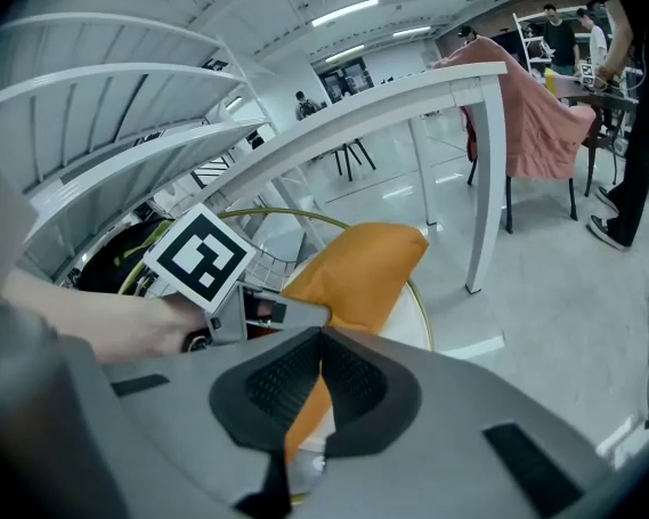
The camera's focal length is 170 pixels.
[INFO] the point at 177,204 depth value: 2.74 metres
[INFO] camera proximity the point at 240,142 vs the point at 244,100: the point at 240,142
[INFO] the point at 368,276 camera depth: 0.22 metres
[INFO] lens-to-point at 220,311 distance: 0.13 metres
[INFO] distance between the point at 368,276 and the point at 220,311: 0.17 metres
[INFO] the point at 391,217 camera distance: 1.20 metres
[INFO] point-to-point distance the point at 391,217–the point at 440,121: 2.93 metres
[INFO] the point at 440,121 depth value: 2.25 metres
